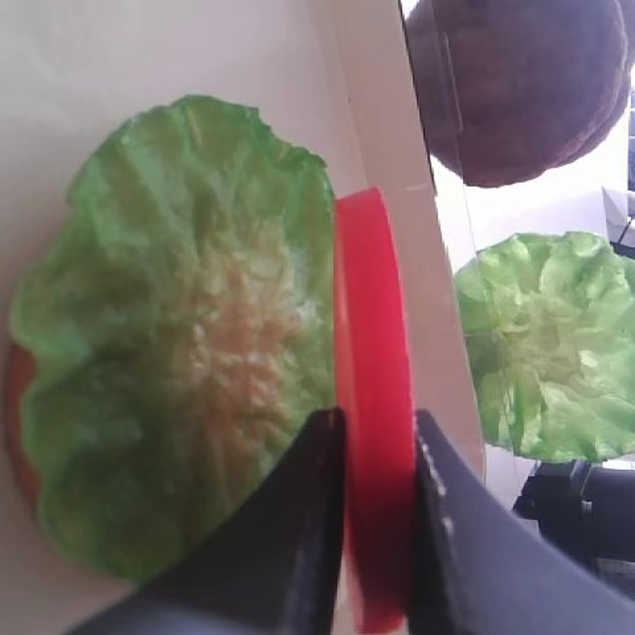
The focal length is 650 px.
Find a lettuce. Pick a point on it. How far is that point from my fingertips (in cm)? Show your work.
Where the fingertips would meet: at (373, 438), depth ≈ 12.1 cm
Lettuce: at (582, 347), depth ≈ 29.9 cm
Forward = object depth - fingertip depth = 29.9 - 12.1 = 17.8 cm
Right of the fingertips ≈ 9.8 cm
Down from the fingertips ≈ -0.1 cm
Total distance = √(forward² + right² + down²) = √(17.8² + 9.8² + (-0.1)²) = 20.3 cm
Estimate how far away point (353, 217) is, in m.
0.098
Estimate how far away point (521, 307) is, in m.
0.303
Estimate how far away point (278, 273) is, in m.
0.168
